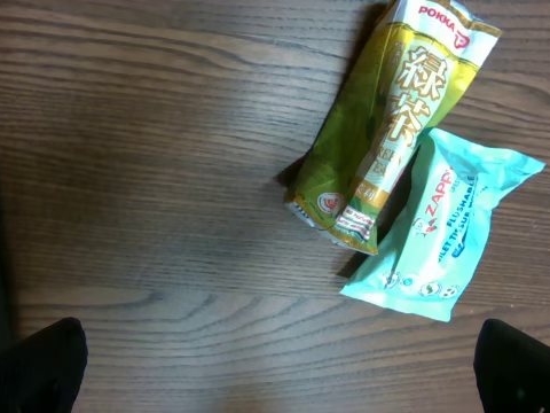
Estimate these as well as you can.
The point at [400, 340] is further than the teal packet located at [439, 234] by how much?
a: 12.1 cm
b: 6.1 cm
b
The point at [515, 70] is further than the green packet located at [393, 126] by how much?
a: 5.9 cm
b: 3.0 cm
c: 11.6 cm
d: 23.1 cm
a
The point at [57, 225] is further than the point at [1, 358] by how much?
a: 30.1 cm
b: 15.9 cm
b
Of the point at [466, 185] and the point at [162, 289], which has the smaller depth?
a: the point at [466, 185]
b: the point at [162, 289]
a
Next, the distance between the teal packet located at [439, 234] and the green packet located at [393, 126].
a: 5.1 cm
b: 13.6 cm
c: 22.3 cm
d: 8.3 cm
d
